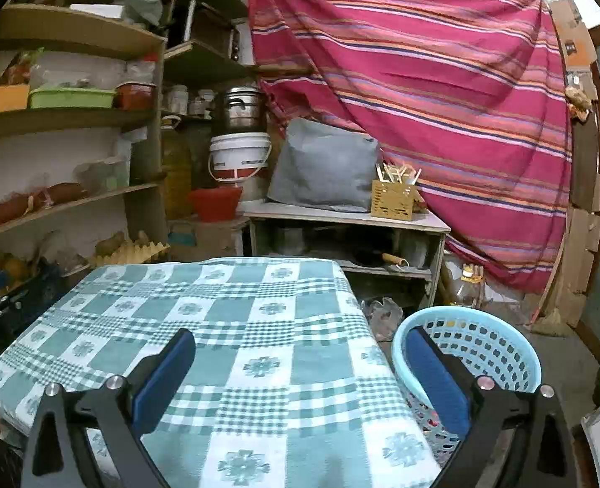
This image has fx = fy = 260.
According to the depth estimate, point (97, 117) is 0.617m from the camera.
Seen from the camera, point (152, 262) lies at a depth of 0.877m.
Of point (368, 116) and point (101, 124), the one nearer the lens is point (101, 124).
